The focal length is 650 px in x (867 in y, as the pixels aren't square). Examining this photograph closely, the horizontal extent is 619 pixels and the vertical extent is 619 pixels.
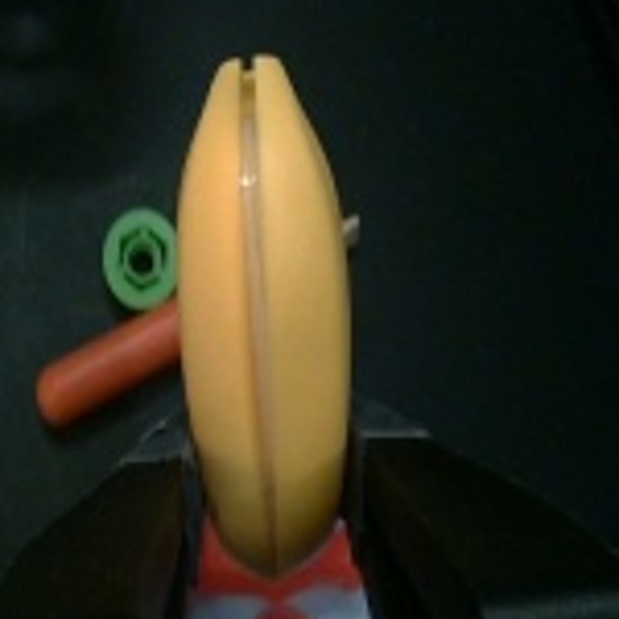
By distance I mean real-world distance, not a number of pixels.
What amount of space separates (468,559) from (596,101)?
1.183ft

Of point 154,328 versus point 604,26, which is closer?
point 154,328

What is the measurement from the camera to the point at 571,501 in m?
0.333

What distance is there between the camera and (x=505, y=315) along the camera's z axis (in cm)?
34.7

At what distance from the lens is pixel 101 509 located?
92 mm

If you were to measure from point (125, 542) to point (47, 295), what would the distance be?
23.1 centimetres

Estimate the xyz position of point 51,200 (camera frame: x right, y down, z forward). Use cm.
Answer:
(-12.4, -4.0, 30.2)

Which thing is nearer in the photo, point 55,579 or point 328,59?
point 55,579

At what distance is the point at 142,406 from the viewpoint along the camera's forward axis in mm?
291

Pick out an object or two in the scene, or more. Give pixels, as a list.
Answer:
- banana [270, 299]

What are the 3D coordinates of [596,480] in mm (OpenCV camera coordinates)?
(143, 65, 338)

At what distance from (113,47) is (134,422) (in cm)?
14.7

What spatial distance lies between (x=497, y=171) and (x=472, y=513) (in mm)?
296

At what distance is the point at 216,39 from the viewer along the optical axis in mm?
344

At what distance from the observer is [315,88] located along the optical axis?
0.352m

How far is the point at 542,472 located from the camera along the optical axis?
13.07 inches

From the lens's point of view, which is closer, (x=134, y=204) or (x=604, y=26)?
(x=134, y=204)

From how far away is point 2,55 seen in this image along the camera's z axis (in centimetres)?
31.3
